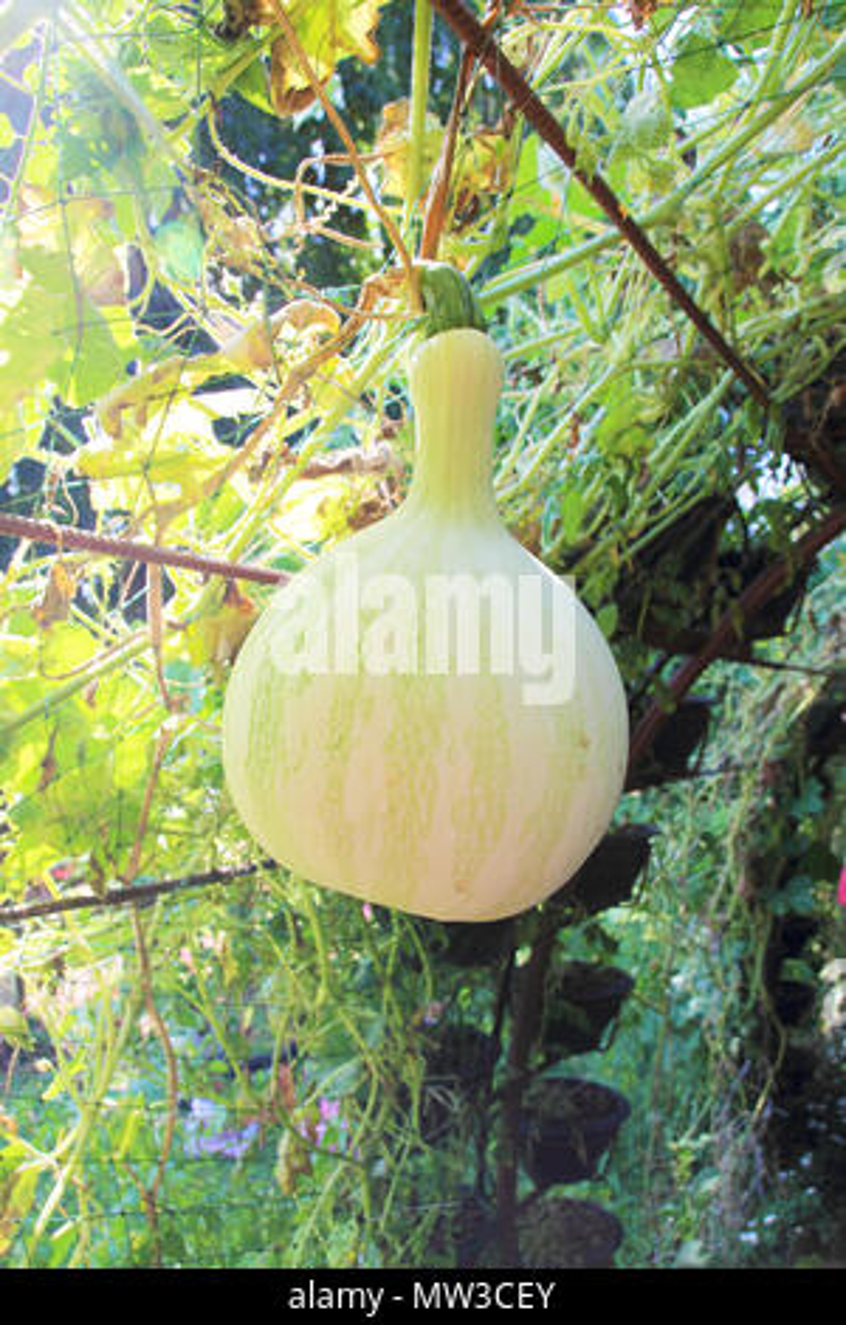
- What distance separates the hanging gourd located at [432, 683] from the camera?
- approx. 22.9 inches
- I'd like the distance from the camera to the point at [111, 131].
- approx. 24.2 inches
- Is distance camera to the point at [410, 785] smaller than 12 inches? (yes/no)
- no
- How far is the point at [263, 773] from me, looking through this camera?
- approx. 24.1 inches
